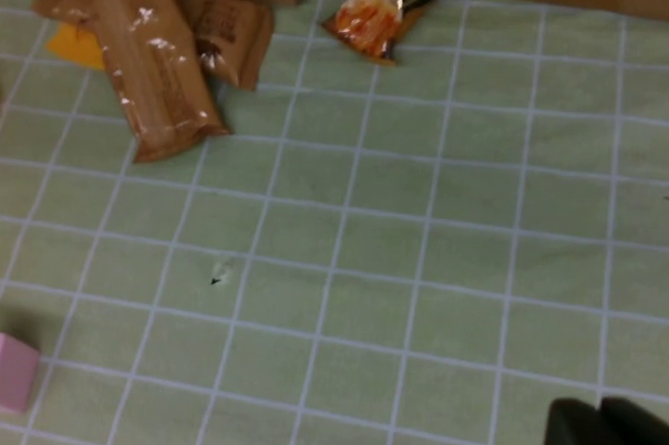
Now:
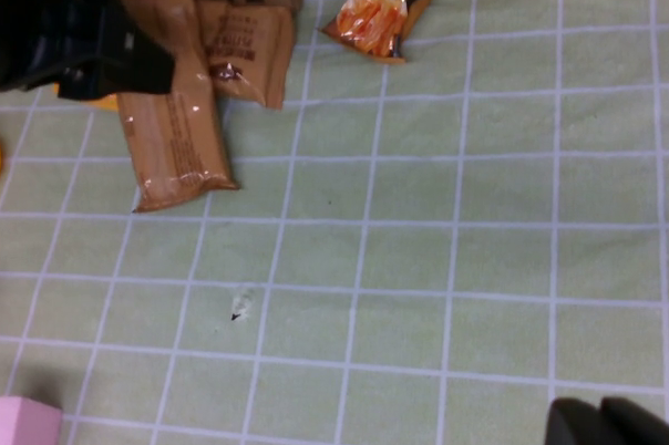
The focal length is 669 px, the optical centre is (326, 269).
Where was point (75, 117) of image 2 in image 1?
[71, 74]
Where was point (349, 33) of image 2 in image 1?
[346, 31]
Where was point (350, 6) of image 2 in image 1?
[350, 5]
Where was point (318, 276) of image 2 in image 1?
[297, 252]
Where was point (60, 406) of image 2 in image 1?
[38, 348]
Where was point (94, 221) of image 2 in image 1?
[84, 177]
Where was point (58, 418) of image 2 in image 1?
[35, 359]
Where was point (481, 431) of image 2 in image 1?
[432, 406]
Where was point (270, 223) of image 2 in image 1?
[256, 198]
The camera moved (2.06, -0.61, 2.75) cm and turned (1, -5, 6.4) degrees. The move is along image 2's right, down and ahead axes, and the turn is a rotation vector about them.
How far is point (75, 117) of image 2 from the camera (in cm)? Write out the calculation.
In image 1: (71, 74)
Lens distortion: small
Without the rotation = (71, 74) rotated by (-1, 5, -6.4) degrees = (118, 118)
Parallax in x = 118 - 75 = 43 px
Pixels from centre = 118 - 326 = -208 px
Depth = (focal length · move right - pixels from centre · move ahead) / parallax = (669 · 2.06 - (-208) · 2.75) / 43 = (1378.14 - (-572)) / 43 = 1950.14 / 43 = 45.4 cm
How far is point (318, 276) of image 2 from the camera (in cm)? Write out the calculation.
In image 1: (297, 252)
Lens distortion: small
Without the rotation = (297, 252) rotated by (-1, 5, -6.4) degrees = (354, 264)
Parallax in x = 354 - 318 = 36 px
Pixels from centre = 354 - 326 = 28 px
Depth = (focal length · move right - pixels from centre · move ahead) / parallax = (669 · 2.06 - 28 · 2.75) / 36 = (1378.14 - 77) / 36 = 1301.14 / 36 = 36.1 cm
